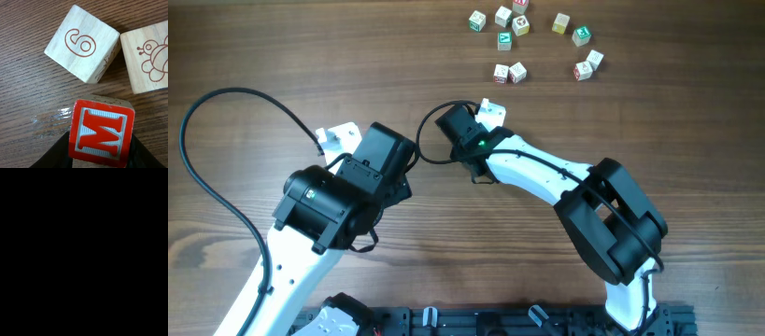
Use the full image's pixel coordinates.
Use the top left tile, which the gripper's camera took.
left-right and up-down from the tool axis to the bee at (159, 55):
2.8 cm to the right / 5.4 cm up
